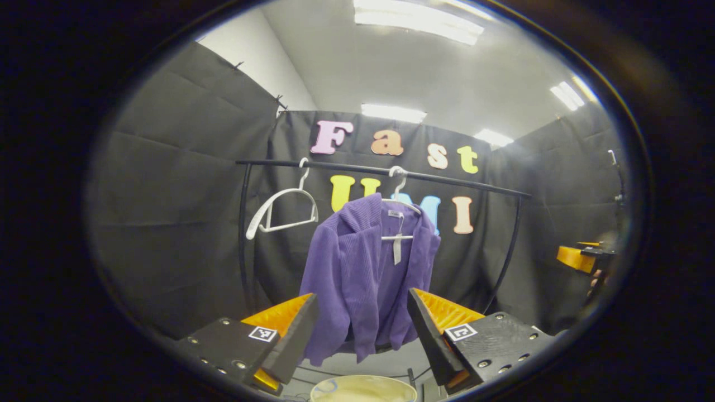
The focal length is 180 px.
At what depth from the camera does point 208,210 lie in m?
0.734

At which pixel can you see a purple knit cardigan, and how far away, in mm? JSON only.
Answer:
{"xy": [357, 268], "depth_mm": 315}

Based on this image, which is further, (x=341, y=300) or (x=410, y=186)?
(x=410, y=186)

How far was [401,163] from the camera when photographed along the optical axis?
133.4 centimetres

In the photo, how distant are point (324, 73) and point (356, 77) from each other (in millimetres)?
557

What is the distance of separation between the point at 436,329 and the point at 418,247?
0.418 meters

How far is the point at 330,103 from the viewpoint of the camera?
3.285 metres

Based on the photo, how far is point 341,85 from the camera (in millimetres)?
2582

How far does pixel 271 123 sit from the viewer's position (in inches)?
49.92

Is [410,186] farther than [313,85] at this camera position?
No

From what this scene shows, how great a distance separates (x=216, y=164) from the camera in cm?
77.8

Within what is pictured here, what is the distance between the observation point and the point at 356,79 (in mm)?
2354

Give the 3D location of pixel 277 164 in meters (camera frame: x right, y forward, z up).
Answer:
(-0.245, 0.495, 0.134)

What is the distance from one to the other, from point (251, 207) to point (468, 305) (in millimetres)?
1959

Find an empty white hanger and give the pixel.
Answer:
[282,209]

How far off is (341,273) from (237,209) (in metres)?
1.001

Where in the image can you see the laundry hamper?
[363, 388]

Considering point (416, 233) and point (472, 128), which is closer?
point (416, 233)

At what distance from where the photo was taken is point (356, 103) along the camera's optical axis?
10.639ft

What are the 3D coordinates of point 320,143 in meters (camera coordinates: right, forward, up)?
(-0.295, 1.322, 0.540)

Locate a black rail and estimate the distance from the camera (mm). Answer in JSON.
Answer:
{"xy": [447, 180], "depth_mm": 449}
